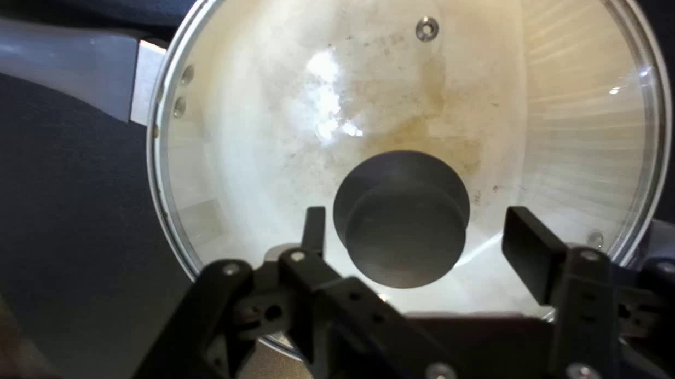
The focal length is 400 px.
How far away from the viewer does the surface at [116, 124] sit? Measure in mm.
Approximately 286mm.

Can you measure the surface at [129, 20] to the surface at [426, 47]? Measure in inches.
Somewhere around 7.4in.

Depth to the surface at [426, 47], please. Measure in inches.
The depth is 9.8in.

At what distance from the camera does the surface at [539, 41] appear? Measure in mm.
The surface at [539, 41] sits about 224mm away.

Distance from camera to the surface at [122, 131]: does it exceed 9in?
Yes.

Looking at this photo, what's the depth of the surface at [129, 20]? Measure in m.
Roughly 0.257m from the viewpoint.

